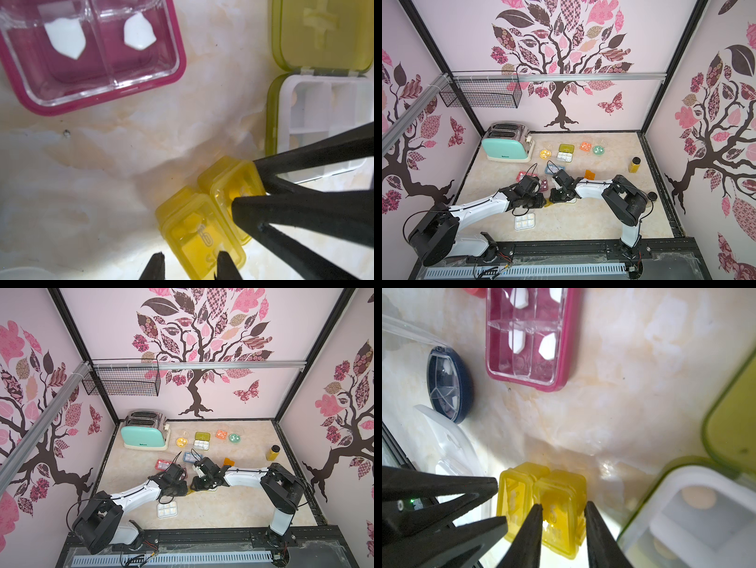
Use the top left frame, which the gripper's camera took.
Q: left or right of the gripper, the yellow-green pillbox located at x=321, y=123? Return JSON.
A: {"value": "right"}
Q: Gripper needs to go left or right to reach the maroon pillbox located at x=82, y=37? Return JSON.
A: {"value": "left"}
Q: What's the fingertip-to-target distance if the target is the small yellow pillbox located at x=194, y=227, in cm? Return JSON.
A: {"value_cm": 1.7}
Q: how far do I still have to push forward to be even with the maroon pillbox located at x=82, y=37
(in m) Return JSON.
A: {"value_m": 0.031}
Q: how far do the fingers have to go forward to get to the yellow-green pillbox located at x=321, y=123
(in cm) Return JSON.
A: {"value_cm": 7.1}
